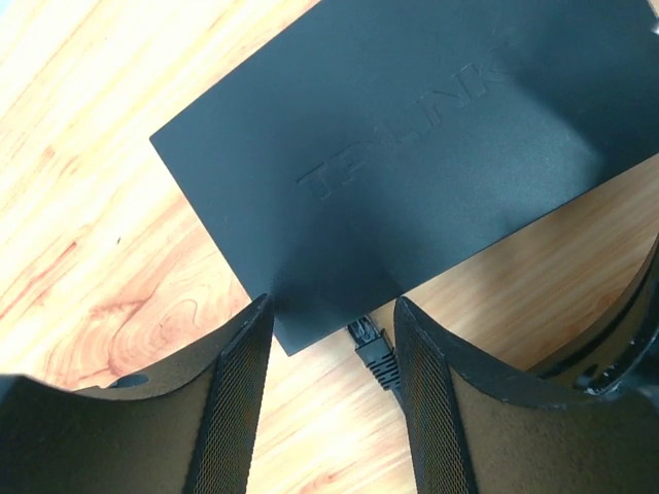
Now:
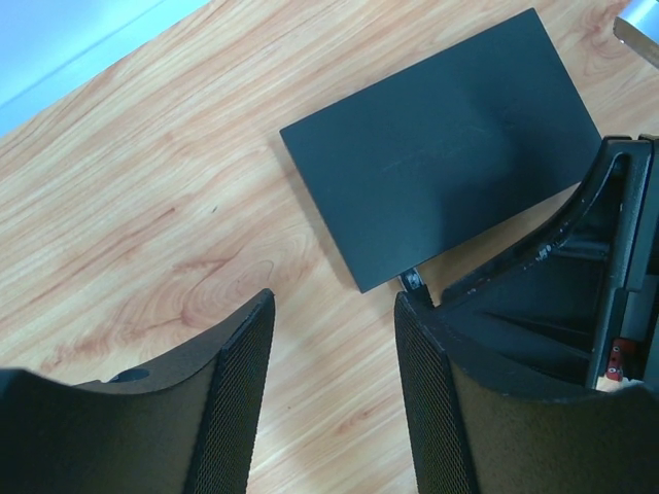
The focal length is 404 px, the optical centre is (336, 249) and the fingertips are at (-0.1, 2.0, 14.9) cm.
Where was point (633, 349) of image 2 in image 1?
out of view
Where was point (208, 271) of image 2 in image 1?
[126, 314]
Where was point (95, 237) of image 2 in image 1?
[4, 282]
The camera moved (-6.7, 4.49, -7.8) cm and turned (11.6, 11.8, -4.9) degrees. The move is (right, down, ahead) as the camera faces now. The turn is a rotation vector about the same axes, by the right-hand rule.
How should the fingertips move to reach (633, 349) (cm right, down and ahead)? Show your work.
In image 1: out of view, so can't triangulate
Depth by eye ≈ 14.9 cm
Right of the camera ≈ 11.2 cm
Down from the camera ≈ 3.7 cm
Offset = (right, down, depth) - fingertips = (11.2, 3.7, 14.9) - (-0.1, 2.0, 14.9) = (11.3, 1.7, 0.0) cm
Between the fingers? no
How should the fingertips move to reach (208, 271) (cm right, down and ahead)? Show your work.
In image 1: (126, 314)
Lens distortion: small
With the camera's turn undone = (126, 314) rotated by (-11.6, -11.8, 4.9) degrees = (-21, 393)
Shift in x = -21 - 208 = -229 px
Pixels from centre = -21 - 336 = -357 px
Depth = (focal length · move right - pixels from centre · move ahead) / shift = (404 · (-6.7) - (-357) · (-7.8)) / (-229) = (-2706.8 - 2784.6) / (-229) = -5491.4 / (-229) = 24.0 cm
Right of the camera = (x - centre x) · depth / focal length = (208 - 336) · 24.0 / 404 = -7.6 cm
Down from the camera = (y - centre y) · depth / focal length = (271 - 249) · 24.0 / 404 = 1.3 cm
Offset = (right, down, depth) - fingertips = (-7.6, 1.3, 24.0) - (-0.1, 2.0, 14.9) = (-7.5, -0.7, 9.1) cm
Between the fingers? no
